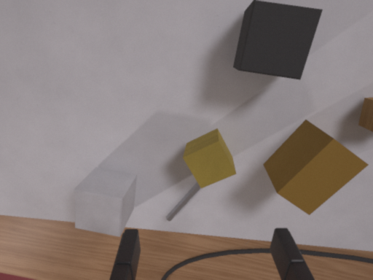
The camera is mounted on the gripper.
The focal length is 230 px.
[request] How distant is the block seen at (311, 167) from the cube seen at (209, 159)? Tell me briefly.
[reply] Straight line: 0.086 m.
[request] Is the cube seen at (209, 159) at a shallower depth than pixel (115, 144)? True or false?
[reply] True
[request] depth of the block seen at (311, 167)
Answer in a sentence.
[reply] The block seen at (311, 167) sits about 0.186 m away.
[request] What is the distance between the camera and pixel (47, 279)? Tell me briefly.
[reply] 0.355 m or so.
